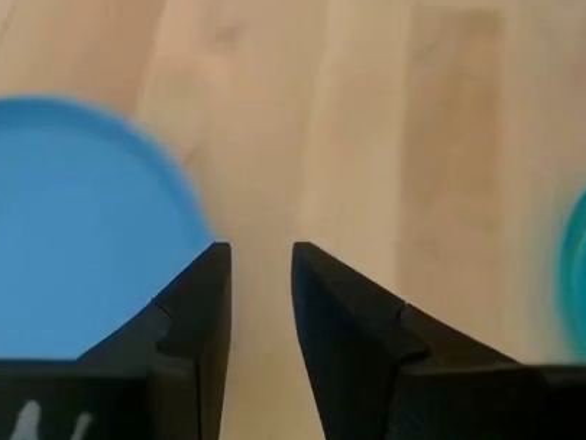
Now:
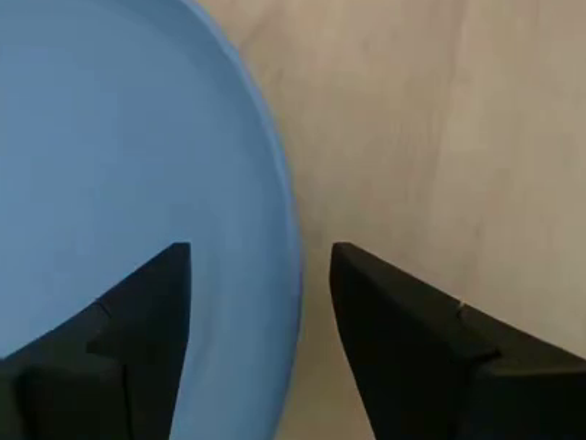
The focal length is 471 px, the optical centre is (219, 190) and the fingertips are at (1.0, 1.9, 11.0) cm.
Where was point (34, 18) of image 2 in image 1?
[42, 159]
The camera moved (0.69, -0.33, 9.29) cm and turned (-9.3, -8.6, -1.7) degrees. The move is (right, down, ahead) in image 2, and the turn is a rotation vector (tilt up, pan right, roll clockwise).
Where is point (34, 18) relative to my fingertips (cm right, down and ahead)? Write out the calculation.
Same point in image 1: (42, 159)
Lens distortion: small
Corrected for the turn = (42, 159) rotated by (9.3, 8.6, 1.7) degrees = (118, 79)
Parallax in x = 118 - 34 = 84 px
Pixels from centre = 118 - 219 = -101 px
Depth = (focal length × move right - pixels from centre × move ahead) / parallax = (471 × 0.69 - (-101) × 9.29) / 84 = (324.99 - (-938.29)) / 84 = 1263.28 / 84 = 15.0 cm
Right of the camera = (x - centre x) × depth / focal length = (34 - 219) × 15.0 / 471 = -5.9 cm
Down from the camera = (y - centre y) × depth / focal length = (18 - 190) × 15.0 / 471 = -5.5 cm
Offset = (right, down, depth) - fingertips = (-5.9, -5.5, 15.0) - (1.0, 1.9, 11.0) = (-6.9, -7.4, 4.0) cm
Between the fingers? no
